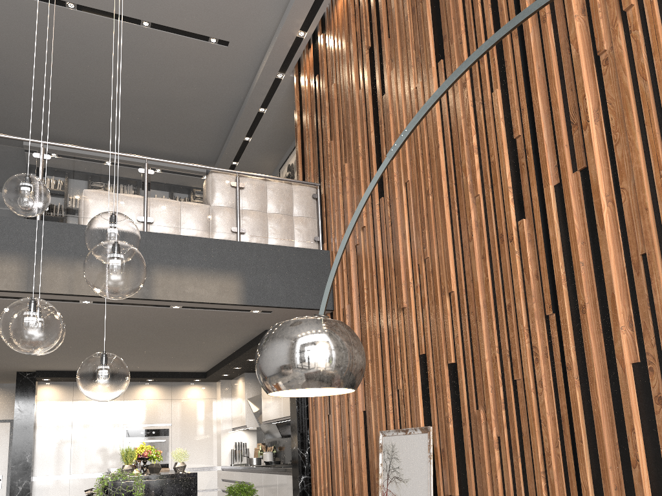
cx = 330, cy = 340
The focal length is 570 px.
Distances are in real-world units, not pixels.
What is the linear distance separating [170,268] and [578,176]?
3356 millimetres

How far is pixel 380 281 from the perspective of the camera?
4.56 metres

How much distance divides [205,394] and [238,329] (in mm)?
3728

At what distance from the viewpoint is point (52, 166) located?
474 cm

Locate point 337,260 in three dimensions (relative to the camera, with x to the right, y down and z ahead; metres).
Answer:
(0.02, -0.23, 1.61)

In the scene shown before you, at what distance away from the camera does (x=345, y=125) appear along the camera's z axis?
17.5 feet

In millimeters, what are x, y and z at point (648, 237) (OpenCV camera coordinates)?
(1344, -435, 2393)

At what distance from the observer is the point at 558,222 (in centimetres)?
289

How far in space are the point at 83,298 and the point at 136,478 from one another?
1.54 meters

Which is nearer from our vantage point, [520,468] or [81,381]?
[81,381]

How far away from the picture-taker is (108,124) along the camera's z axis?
794 cm

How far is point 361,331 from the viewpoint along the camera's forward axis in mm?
4923

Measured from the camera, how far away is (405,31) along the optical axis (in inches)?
173

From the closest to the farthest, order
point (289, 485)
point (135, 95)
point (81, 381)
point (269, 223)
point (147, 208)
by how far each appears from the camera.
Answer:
1. point (81, 381)
2. point (147, 208)
3. point (269, 223)
4. point (289, 485)
5. point (135, 95)

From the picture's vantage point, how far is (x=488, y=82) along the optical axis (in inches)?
135

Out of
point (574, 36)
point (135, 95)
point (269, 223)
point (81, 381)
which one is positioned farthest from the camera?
point (135, 95)

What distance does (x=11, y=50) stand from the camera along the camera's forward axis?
644cm

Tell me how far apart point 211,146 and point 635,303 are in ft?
24.5

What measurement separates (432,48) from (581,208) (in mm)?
1956

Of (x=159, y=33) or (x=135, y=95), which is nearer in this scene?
(x=159, y=33)

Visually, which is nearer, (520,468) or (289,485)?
(520,468)

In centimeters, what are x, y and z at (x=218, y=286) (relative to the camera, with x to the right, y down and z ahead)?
(-100, -48, 503)

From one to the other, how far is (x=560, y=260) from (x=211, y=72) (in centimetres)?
567
